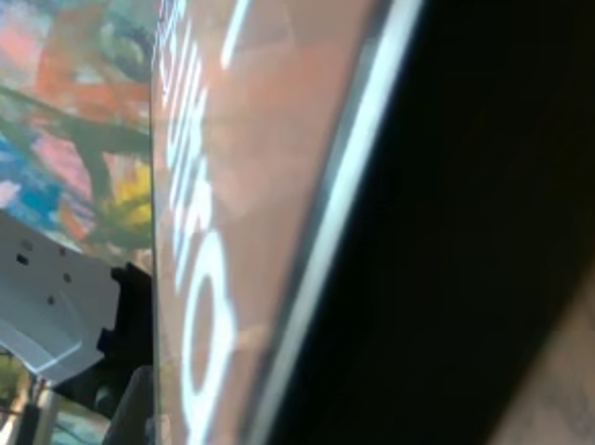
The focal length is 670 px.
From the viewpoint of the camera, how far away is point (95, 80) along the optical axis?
99.8 centimetres

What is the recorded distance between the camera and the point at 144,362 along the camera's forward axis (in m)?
0.38

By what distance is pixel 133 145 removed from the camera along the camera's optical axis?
112.6 centimetres

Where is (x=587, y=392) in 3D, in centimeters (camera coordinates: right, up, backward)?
(11.0, -6.5, -28.7)

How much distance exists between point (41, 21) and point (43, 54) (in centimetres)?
6.6

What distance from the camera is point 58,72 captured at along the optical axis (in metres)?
0.98

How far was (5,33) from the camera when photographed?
91.9cm

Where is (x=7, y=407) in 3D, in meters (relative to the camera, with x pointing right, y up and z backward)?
(-0.876, -0.565, -1.926)

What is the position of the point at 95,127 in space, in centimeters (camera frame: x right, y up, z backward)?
(-34.7, 16.3, -109.3)

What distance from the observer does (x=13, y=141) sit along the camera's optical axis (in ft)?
3.71

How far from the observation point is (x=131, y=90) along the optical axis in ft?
3.33

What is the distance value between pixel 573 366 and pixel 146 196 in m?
1.04

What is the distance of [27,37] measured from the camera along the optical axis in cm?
92.6

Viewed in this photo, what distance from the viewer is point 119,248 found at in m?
1.41
